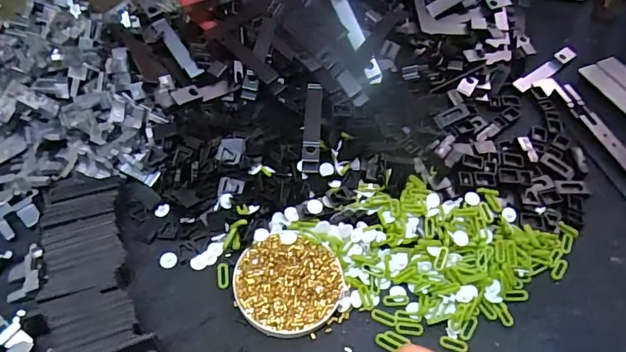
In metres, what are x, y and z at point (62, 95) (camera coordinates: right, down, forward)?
(-0.223, -0.071, 0.413)

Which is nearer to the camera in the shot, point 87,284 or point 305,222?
point 87,284

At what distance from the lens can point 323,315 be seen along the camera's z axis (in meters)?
0.318

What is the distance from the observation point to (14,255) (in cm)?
33.3

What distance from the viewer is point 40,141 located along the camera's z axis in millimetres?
387

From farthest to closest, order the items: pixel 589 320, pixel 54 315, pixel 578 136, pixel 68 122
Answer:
pixel 578 136 → pixel 68 122 → pixel 589 320 → pixel 54 315

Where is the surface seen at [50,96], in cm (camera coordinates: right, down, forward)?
(-23.0, -6.9, 40.6)

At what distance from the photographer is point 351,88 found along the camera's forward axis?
435mm

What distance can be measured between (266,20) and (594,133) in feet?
1.080

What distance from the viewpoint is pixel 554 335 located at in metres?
0.329

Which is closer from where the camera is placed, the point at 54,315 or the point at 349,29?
the point at 54,315

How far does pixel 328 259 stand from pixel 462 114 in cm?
19.0

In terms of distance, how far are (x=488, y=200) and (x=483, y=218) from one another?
2.1 cm

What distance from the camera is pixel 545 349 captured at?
12.72 inches

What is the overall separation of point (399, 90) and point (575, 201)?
17.7 centimetres

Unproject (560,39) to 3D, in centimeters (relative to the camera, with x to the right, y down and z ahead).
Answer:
(28.4, -15.7, 53.2)

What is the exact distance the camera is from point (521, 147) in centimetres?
40.7

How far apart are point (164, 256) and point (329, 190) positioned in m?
0.133

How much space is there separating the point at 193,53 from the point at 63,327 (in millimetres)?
255

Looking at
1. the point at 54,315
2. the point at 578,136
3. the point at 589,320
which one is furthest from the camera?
the point at 578,136

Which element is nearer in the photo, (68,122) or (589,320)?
(589,320)

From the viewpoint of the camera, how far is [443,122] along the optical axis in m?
0.420

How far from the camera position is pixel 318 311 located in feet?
1.049
